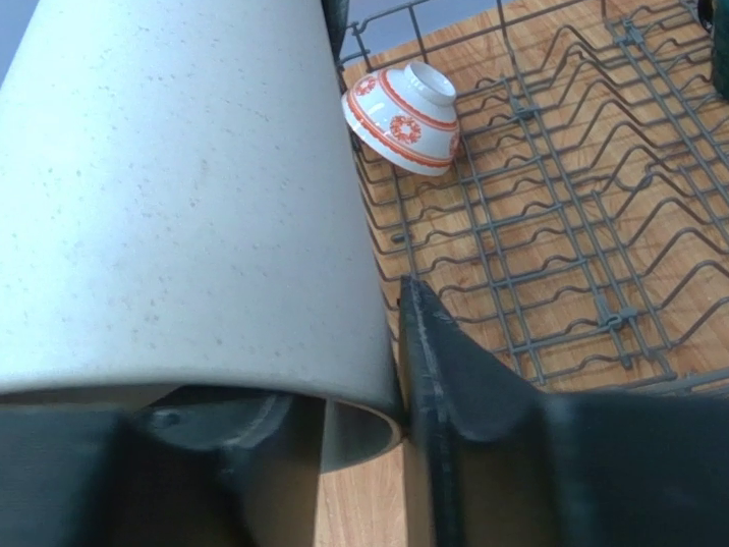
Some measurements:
Input: Is the strip of image to the left of the rack at 665,238 narrower than the strip to its right?
Output: no
Input: To move the rack at 665,238 to the centre of the picture, should it be slid right or left?
Output: left
